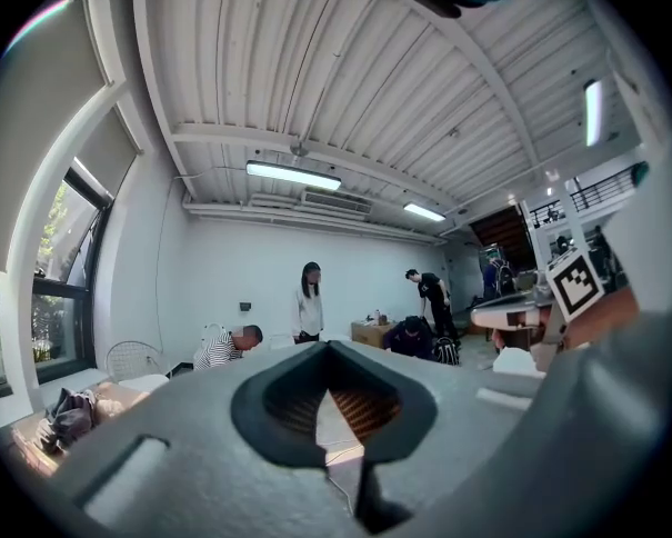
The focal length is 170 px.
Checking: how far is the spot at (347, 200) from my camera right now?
2.7 meters.
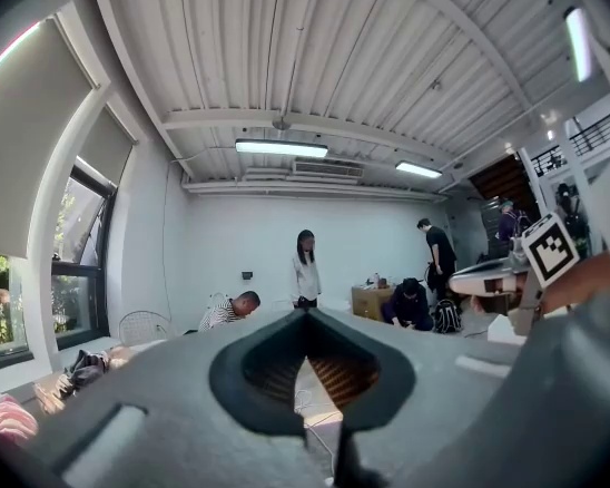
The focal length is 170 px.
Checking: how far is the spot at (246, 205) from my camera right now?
3.1 meters.
